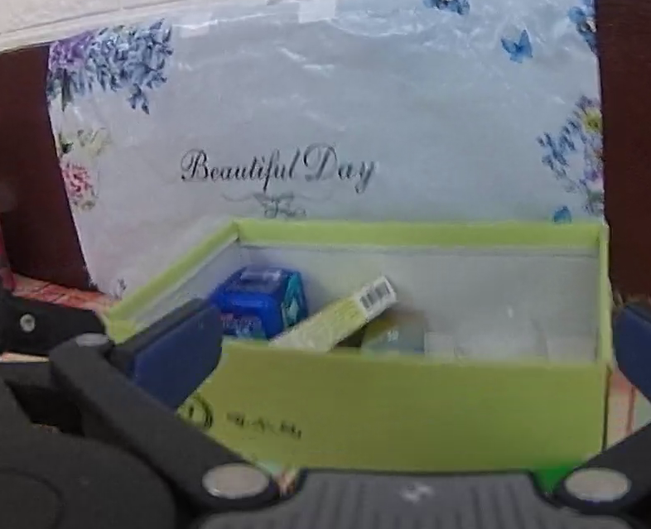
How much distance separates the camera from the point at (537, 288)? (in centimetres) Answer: 40.0 centimetres or so.
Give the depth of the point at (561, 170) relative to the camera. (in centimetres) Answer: It's roughly 37.3 centimetres from the lens.
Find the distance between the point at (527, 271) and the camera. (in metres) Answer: Its depth is about 0.399 metres.
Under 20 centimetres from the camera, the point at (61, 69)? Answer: no
